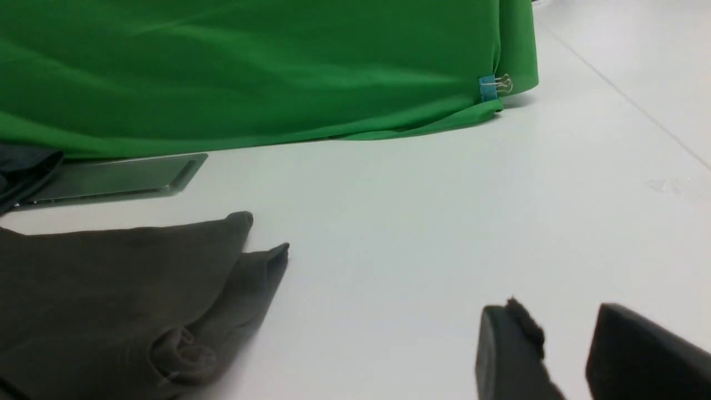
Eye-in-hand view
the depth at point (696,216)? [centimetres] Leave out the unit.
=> 41.1
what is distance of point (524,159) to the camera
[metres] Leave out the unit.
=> 0.544
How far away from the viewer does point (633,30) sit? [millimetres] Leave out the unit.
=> 879
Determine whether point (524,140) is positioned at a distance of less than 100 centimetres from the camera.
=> Yes.
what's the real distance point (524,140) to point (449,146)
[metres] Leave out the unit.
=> 0.086
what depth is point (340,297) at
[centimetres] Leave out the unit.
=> 39.5
